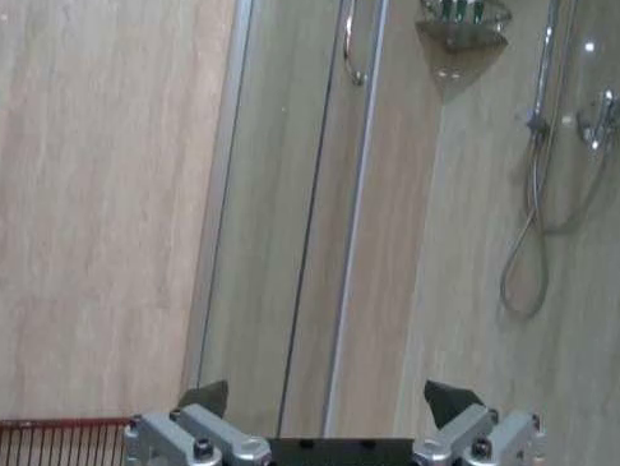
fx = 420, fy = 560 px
**Question:** How far is point (8, 79) from me, looking through this camera?
A) 18 centimeters B) 38 centimeters C) 78 centimeters D) 162 centimeters
**Answer:** C)

**Question:** Estimate depth: point (614, 208).
A) 109 centimeters B) 63 centimeters
**Answer:** A)

**Question:** Checking: how far is point (290, 67) from my camera right now?
A) 88 centimeters B) 48 centimeters
**Answer:** A)

